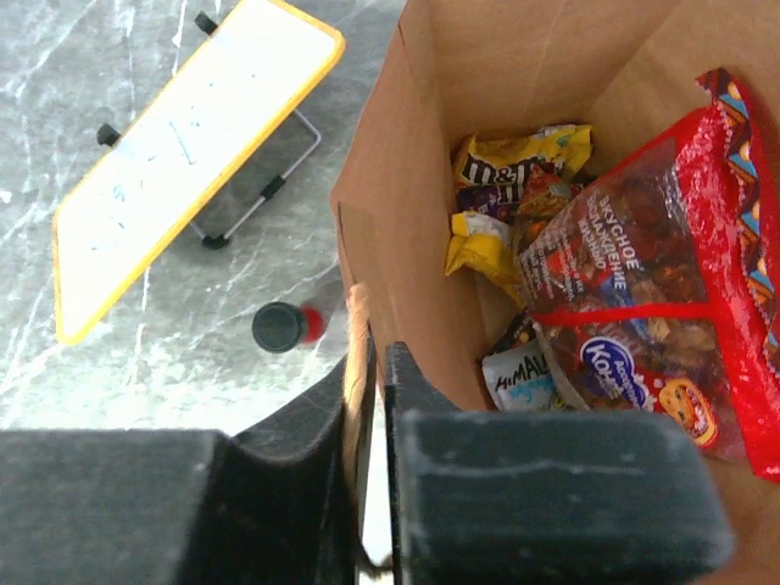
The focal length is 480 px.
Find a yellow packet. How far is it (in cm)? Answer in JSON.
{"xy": [558, 149], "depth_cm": 38.8}
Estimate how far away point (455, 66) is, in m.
0.253
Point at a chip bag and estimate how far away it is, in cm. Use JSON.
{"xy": [648, 279], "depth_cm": 25.2}
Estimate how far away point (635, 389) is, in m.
0.289
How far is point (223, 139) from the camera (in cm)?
34.4
